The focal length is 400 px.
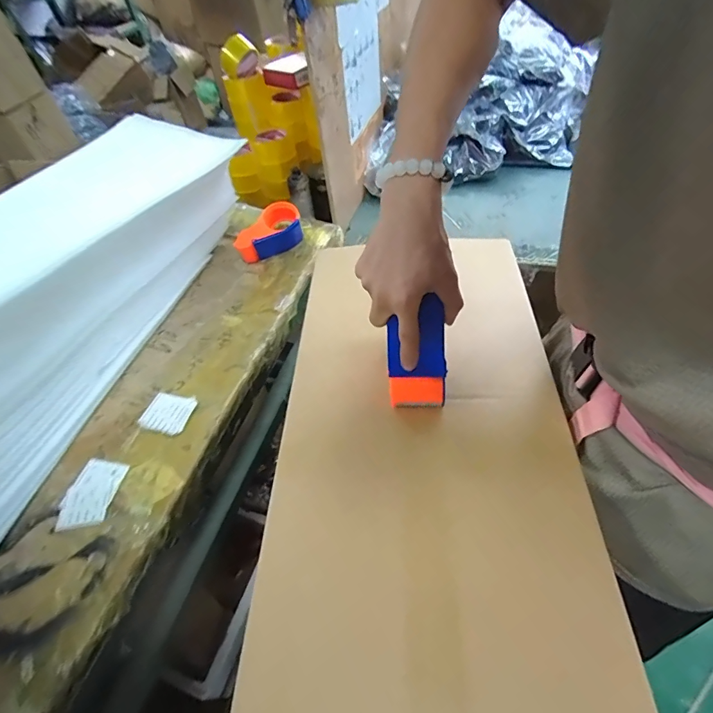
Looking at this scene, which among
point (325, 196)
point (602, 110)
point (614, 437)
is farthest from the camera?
point (325, 196)

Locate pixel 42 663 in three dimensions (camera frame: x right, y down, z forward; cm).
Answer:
(-34.9, 34.1, 44.5)

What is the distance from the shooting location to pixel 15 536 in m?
0.539

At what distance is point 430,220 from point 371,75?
0.951 meters

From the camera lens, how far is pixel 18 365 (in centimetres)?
54.5

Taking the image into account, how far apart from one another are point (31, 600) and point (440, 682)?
48.5 cm

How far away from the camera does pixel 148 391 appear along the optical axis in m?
0.686

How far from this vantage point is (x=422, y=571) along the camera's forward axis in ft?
1.404

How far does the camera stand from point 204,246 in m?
0.850

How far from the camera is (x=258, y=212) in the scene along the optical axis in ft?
3.209

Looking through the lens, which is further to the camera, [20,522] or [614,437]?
[20,522]

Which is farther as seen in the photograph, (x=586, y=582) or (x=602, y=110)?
(x=586, y=582)

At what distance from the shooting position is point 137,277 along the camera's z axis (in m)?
0.682

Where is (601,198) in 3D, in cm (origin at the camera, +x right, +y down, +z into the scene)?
(18.4, -11.9, 30.1)

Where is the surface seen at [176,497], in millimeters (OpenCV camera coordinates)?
(-249, 195, 555)

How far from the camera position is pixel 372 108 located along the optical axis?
1114mm

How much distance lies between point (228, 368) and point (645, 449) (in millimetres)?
590

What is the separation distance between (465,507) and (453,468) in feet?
0.143

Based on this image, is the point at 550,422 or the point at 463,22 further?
the point at 550,422

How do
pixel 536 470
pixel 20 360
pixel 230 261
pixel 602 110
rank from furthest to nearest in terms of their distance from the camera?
pixel 230 261
pixel 20 360
pixel 536 470
pixel 602 110

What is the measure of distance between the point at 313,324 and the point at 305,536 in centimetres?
26.8

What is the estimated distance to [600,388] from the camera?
0.398 meters

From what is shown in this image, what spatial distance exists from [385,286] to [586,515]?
30.2 centimetres
